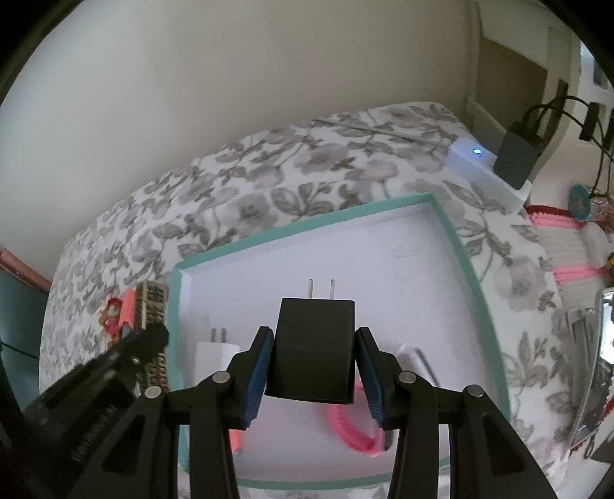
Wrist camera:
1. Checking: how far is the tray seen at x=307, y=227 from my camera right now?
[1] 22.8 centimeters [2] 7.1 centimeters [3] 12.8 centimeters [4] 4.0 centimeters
[1]
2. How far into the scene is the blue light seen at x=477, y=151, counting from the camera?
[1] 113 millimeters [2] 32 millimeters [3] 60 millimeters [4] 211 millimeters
[4]
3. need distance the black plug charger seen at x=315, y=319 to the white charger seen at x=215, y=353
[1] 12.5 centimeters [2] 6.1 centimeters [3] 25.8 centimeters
[1]
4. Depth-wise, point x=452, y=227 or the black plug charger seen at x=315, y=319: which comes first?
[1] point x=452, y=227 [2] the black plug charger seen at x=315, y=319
[2]
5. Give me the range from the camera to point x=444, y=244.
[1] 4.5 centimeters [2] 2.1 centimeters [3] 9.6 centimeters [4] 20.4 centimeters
[4]
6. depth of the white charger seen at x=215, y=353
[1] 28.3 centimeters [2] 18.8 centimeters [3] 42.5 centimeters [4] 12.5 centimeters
[2]
